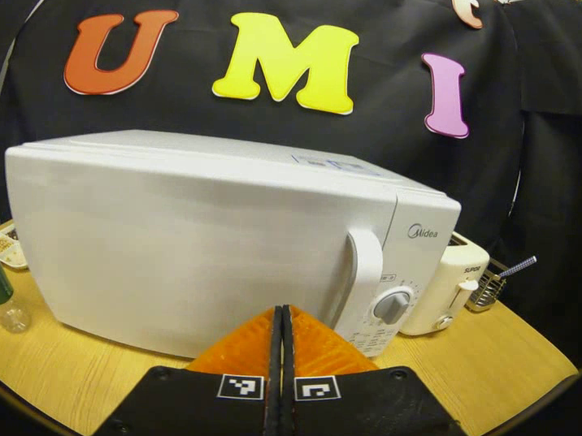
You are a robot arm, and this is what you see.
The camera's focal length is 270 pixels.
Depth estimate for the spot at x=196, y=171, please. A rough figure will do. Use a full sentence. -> From the look of it, the spot at x=196, y=171 is 14 centimeters from the camera.
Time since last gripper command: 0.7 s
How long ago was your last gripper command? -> 0.7 seconds ago
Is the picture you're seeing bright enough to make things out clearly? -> Yes, it's well lit
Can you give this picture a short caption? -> Kitchen appliances against a dark curtain
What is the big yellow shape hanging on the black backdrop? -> A letter M
